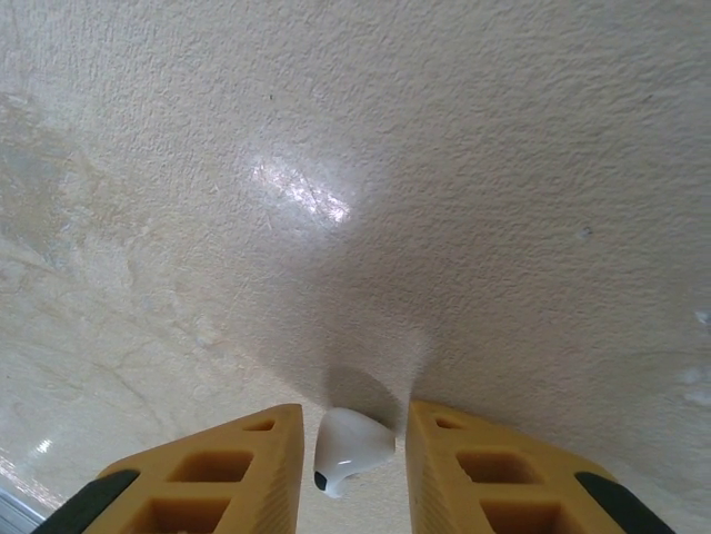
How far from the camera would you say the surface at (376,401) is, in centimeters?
The camera sees the surface at (376,401) at a depth of 9.4 centimeters.
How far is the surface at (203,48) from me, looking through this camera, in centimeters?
Seen from the camera, the surface at (203,48) lies at a depth of 7.1 centimeters.
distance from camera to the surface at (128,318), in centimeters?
The z-distance from the camera to the surface at (128,318) is 11.3 centimeters.
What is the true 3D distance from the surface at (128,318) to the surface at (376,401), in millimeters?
The distance of the surface at (128,318) from the surface at (376,401) is about 67 millimeters.
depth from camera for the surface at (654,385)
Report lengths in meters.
The surface at (654,385) sits 0.070 meters from the camera.
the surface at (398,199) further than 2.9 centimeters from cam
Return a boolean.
True
